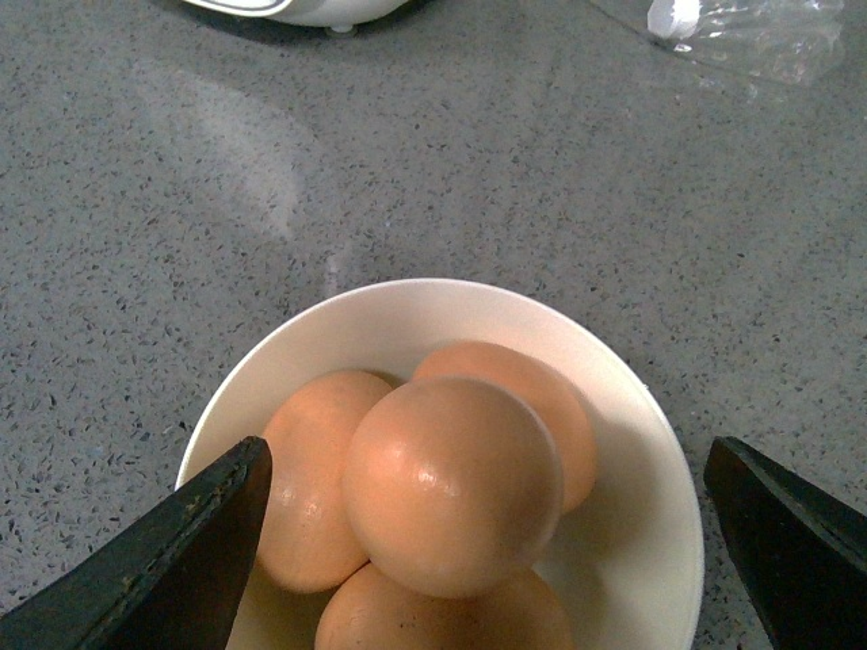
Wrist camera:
- Judging by the picture, is the white bowl near column 621, row 562 right of the gripper or left of it?
- Right
- From the white bowl near column 621, row 562 to the smooth brown egg near column 312, row 551: what is the 3D move in camera-relative left/right, up/down and forward/back?
- Left 7 cm, up 1 cm, back 1 cm
